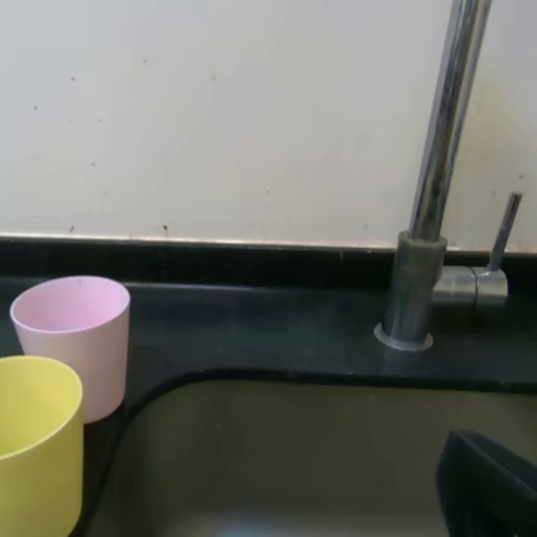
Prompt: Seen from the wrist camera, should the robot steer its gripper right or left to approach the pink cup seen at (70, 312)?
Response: left

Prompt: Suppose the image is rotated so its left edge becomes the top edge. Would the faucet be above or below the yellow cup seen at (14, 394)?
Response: below

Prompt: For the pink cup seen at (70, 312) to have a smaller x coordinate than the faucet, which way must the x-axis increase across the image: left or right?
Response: right

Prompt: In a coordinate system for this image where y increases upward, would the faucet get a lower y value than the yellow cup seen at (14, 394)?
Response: no

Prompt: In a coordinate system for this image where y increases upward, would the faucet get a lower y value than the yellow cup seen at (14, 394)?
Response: no

